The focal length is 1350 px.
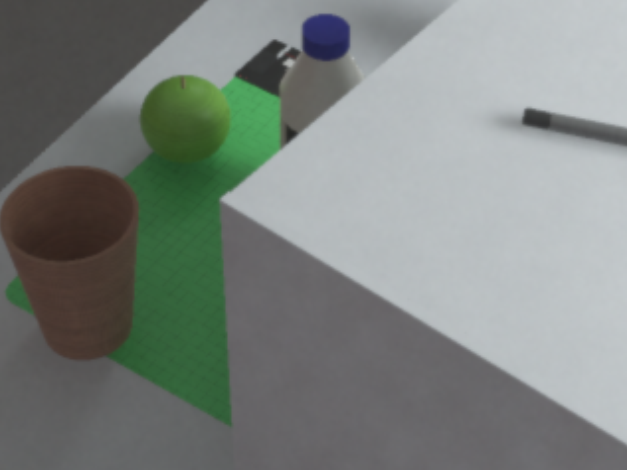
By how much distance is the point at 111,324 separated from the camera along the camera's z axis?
0.833 meters

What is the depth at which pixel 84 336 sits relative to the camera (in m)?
0.831

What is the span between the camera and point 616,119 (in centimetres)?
60.8

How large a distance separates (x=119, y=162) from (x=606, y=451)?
0.546 m

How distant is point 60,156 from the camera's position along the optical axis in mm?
974

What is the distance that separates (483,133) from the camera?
1.971ft

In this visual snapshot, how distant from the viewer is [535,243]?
1.825 ft

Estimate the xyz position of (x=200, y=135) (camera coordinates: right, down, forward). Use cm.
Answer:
(-7.7, -6.9, 93.2)

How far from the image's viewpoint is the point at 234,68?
3.416 feet

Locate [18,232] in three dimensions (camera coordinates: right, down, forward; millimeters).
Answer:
(-175, -2, 817)

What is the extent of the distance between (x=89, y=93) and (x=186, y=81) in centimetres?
109.7

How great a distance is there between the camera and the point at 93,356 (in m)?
0.851

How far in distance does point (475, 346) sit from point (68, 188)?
380 millimetres

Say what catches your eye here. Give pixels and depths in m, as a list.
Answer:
- cup [72, 230]: 0.850 m
